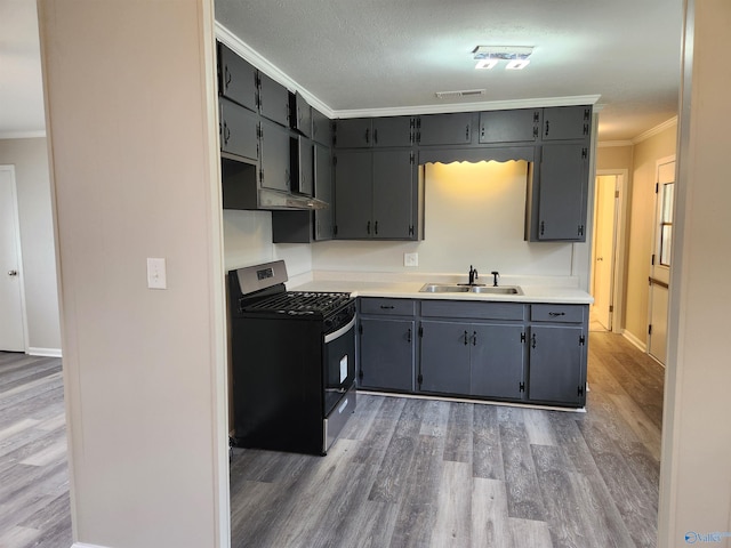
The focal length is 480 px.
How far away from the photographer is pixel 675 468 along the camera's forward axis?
5.05ft

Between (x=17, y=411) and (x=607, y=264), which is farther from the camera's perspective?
(x=607, y=264)

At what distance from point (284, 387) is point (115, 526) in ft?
3.95

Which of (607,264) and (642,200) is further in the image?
(607,264)

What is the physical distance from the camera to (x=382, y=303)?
3855 millimetres

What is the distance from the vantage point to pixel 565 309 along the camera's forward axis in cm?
353

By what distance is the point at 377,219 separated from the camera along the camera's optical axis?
4.21 metres

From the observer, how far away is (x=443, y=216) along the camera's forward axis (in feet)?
14.4

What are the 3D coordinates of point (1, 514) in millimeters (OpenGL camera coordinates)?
(-1822, -1204, -2395)

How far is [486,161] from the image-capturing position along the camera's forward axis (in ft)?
13.5

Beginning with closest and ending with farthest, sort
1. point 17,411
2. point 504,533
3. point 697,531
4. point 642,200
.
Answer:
point 697,531 < point 504,533 < point 17,411 < point 642,200

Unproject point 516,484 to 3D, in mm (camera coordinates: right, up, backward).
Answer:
(827, -1151, -2611)

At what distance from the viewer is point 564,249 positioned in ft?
13.7

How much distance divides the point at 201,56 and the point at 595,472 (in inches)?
113

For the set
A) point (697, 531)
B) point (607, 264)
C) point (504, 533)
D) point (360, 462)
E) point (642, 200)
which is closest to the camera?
point (697, 531)

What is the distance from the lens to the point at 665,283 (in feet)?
15.5

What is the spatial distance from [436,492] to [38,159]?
514 centimetres

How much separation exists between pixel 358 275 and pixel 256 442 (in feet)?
6.45

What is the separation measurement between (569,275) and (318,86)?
2.64 m

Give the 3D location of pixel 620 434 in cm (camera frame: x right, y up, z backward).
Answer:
(172, -108, -322)

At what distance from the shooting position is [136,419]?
1.86 m

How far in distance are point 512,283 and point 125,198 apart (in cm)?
334

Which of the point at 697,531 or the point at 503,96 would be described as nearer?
the point at 697,531
